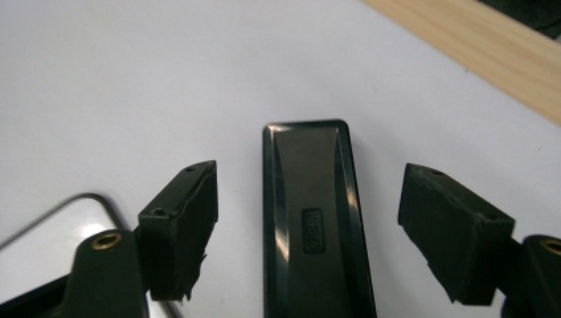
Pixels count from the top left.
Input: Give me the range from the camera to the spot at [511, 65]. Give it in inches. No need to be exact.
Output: 8 inches
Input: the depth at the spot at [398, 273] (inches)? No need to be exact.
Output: 6 inches
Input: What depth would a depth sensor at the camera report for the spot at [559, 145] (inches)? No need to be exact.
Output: 7 inches
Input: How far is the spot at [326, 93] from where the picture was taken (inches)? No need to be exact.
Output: 8 inches
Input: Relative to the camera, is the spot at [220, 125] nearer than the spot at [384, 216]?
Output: no
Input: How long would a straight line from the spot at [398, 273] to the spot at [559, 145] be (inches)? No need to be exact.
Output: 5 inches
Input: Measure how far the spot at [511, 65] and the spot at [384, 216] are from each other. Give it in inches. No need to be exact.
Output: 6 inches
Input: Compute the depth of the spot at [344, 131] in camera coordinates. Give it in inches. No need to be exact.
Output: 6 inches
